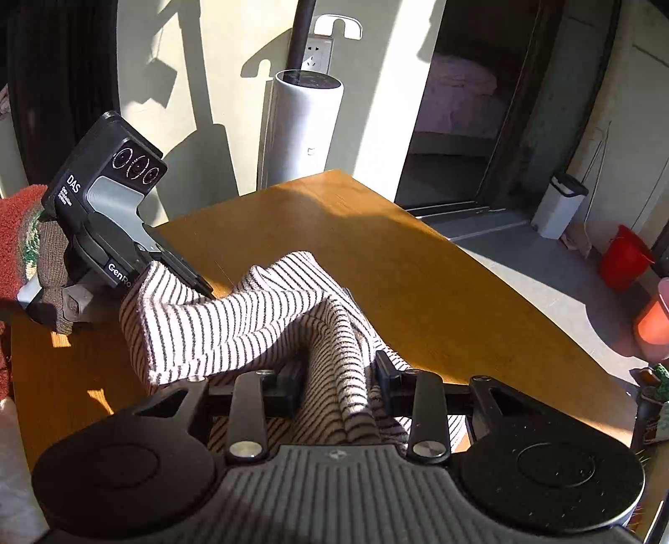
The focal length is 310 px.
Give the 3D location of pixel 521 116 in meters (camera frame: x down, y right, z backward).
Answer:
(-0.815, 0.887, -1.153)

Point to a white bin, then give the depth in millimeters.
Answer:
(560, 205), 1470 millimeters

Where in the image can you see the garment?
(250,322)

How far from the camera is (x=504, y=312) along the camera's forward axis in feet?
1.13

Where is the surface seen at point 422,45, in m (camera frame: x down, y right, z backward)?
(-0.631, 0.222, -0.622)

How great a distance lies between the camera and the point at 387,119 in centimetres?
76.6

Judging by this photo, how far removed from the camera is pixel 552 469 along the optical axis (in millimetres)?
42

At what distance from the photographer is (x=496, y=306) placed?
34.9 cm

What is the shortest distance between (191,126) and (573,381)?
781 millimetres

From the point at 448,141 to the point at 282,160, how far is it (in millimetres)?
1823

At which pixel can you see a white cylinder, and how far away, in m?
(305, 129), 0.425 m

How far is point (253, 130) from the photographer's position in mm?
625

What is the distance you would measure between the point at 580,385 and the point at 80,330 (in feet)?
1.87

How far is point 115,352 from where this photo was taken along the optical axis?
24.0 centimetres

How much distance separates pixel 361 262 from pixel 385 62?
594 mm

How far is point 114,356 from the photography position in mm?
237

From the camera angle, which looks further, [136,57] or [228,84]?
[228,84]

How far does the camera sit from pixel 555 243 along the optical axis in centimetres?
160.0

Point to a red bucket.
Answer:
(625, 255)

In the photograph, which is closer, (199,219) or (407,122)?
(199,219)

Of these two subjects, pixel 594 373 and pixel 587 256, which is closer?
pixel 594 373
